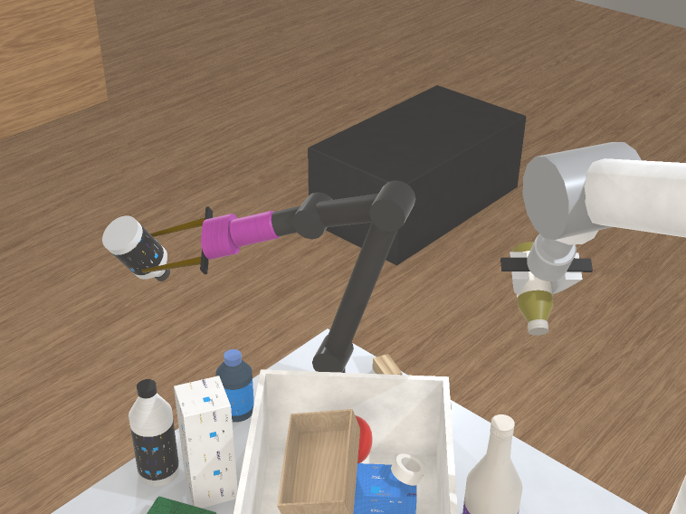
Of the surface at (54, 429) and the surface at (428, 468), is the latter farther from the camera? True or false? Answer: False
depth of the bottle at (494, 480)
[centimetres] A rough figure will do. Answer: 123 centimetres
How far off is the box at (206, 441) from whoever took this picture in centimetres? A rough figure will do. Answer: 139 centimetres
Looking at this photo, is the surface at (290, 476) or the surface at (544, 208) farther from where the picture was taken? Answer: The surface at (290, 476)
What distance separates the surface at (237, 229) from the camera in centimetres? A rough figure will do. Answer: 157 centimetres
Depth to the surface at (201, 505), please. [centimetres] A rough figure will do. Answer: 146 centimetres
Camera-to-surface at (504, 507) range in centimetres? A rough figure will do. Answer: 124 centimetres
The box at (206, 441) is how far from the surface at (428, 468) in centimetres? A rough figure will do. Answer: 38 centimetres
